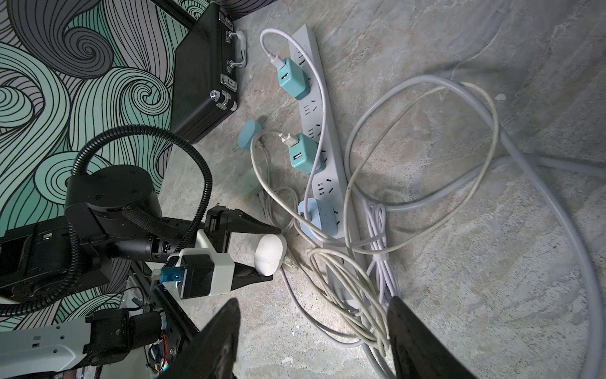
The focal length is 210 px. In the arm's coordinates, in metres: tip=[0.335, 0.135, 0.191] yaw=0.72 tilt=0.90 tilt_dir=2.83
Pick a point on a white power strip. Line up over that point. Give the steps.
White power strip: pixel (329, 184)
Going straight down, the gripper lands at: (392, 277)
Gap right in the image ≈ -0.071 m
Gap up in the image ≈ 0.105 m
Image right, in the arm's axes = (cos(yaw), sin(yaw)) = (cos(0.72), sin(0.72)) = (0.752, 0.659)
Image up, in the arm's axes = (-sin(yaw), cos(yaw)) = (-0.659, 0.752)
Move = gap right * image right + gap up * image up = -0.071 * (0.752, 0.659) + 0.105 * (-0.659, 0.752) = (-0.123, 0.032) m
Target = tip + move = (0.335, 0.135) + (-0.123, 0.032) = (0.212, 0.167) m
Length of the move = sqrt((-0.123)^2 + 0.032^2) = 0.127 m
Already lined up (within 0.02 m)? 0.127 >= 0.02, so no
